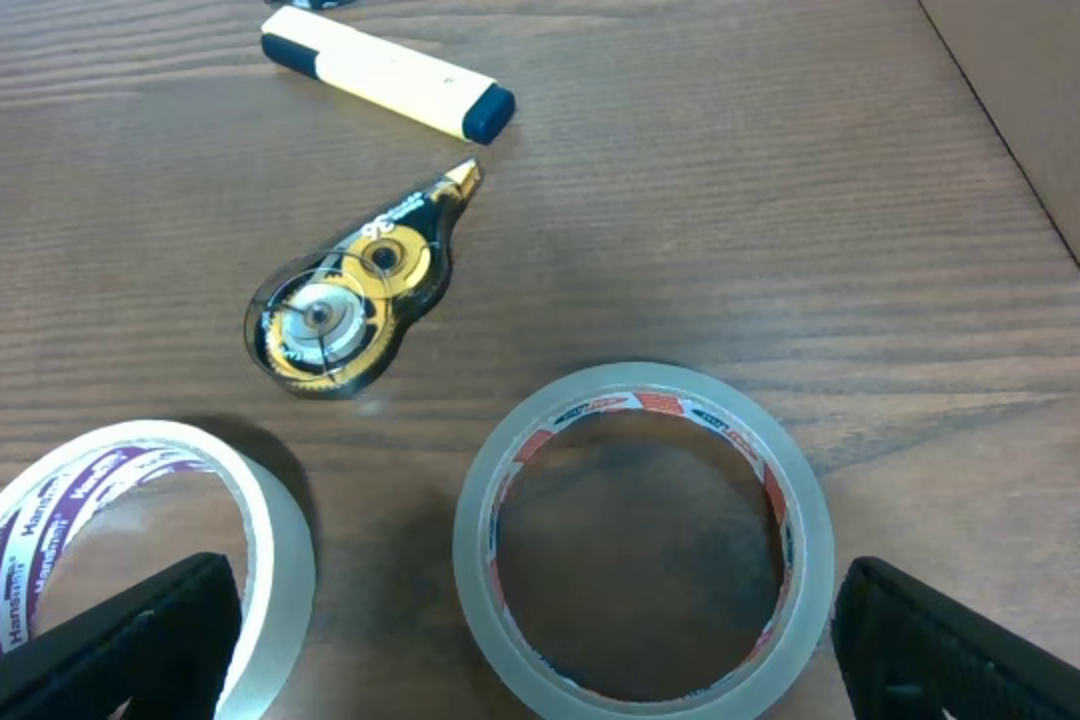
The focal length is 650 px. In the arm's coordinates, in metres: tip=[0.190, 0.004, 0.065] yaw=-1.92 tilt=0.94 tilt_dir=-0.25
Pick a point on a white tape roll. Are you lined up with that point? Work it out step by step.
White tape roll: pixel (631, 387)
Where the gripper would land if it went straight down: (563, 636)
Gap right in the image ≈ 0.021 m
Gap up in the image ≈ 0.063 m
Image right, in the arm's axes = (cos(yaw), sin(yaw)) = (cos(-1.92), sin(-1.92)) = (-0.342, -0.940)
Image up, in the arm's axes = (-sin(yaw), cos(yaw)) = (0.940, -0.342)
Move = gap right × image right + gap up × image up = 0.021 × (-0.342, -0.940) + 0.063 × (0.940, -0.342) = (0.052, -0.041) m
Goal = tip + move = (0.190, 0.004) + (0.052, -0.041) = (0.242, -0.037) m
Distance to move = √(0.052² + (-0.041)²) = 0.066 m
Lined up (within 0.02 m)? 0.066 ≥ 0.02, so no
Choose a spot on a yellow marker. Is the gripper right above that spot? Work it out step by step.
Yellow marker: pixel (427, 89)
Where the gripper would land if it went straight down: (563, 636)
Gap right in the image ≈ -0.048 m
Gap up in the image ≈ 0.188 m
Image right, in the arm's axes = (cos(yaw), sin(yaw)) = (cos(-1.92), sin(-1.92)) = (-0.342, -0.940)
Image up, in the arm's axes = (-sin(yaw), cos(yaw)) = (0.940, -0.342)
Move = gap right × image right + gap up × image up = -0.048 × (-0.342, -0.940) + 0.188 × (0.940, -0.342) = (0.193, -0.019) m
Goal = tip + move = (0.190, 0.004) + (0.193, -0.019) = (0.383, -0.015) m
Distance to move = √(0.193² + (-0.019)²) = 0.194 m
Lined up (within 0.02 m)? 0.194 ≥ 0.02, so no
